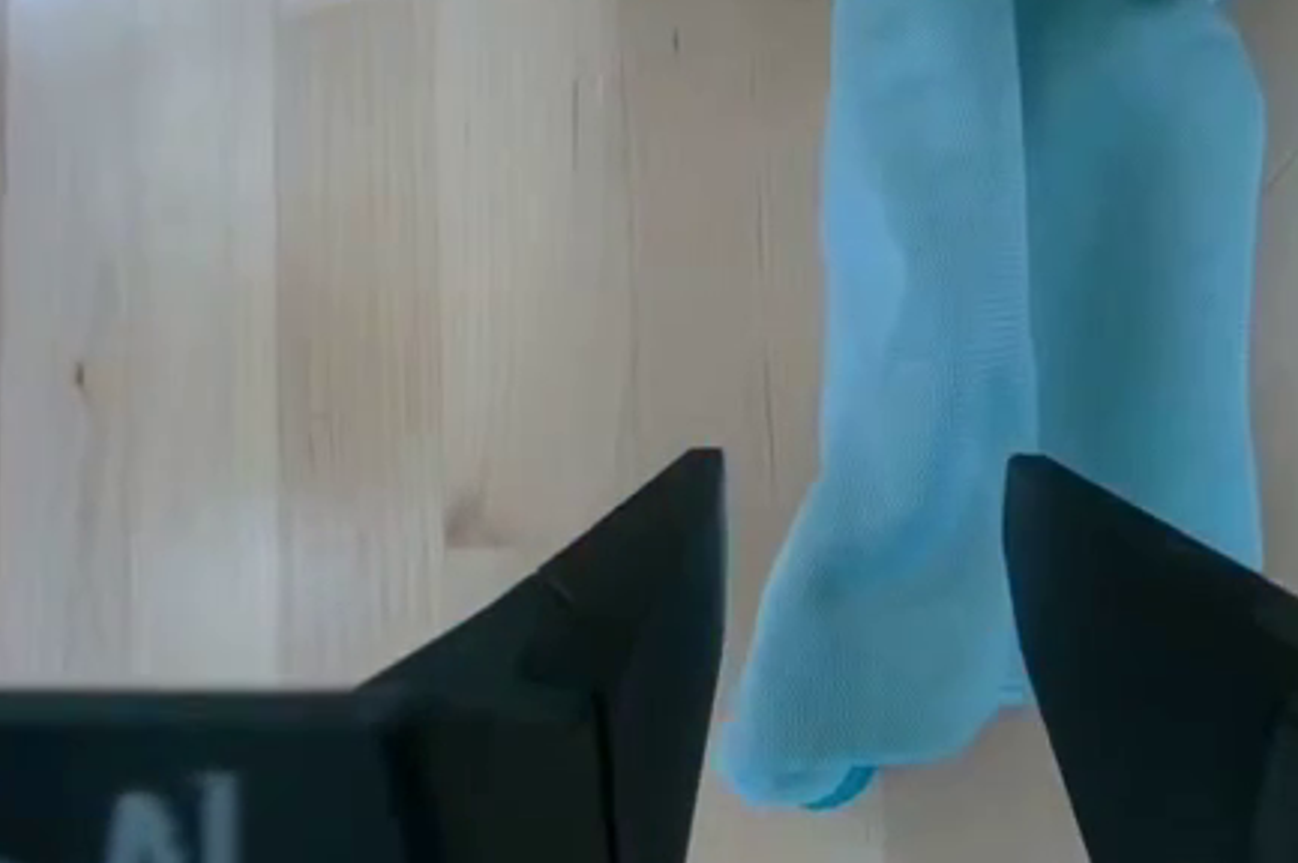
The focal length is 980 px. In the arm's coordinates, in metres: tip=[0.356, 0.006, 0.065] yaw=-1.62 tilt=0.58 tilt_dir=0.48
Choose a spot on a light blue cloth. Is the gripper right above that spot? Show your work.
Light blue cloth: at (1044, 100)
Where the gripper would land: (929, 510)
Offset right in the picture ≈ 0.018 m
Offset up in the picture ≈ 0.071 m
Picture right, in the arm's axes = (cos(yaw), sin(yaw)) = (cos(-1.62), sin(-1.62)) = (-0.049, -0.999)
Picture up, in the arm's axes = (-sin(yaw), cos(yaw)) = (0.999, -0.049)
Move = offset right · picture right + offset up · picture up = 0.018 · (-0.049, -0.999) + 0.071 · (0.999, -0.049) = (0.070, -0.021) m
Goal = tip + move = (0.356, 0.006) + (0.070, -0.021) = (0.426, -0.015) m
Distance to move = √(0.070² + (-0.021)²) = 0.073 m
Lined up (within 0.02 m)? 0.073 ≥ 0.02, so no
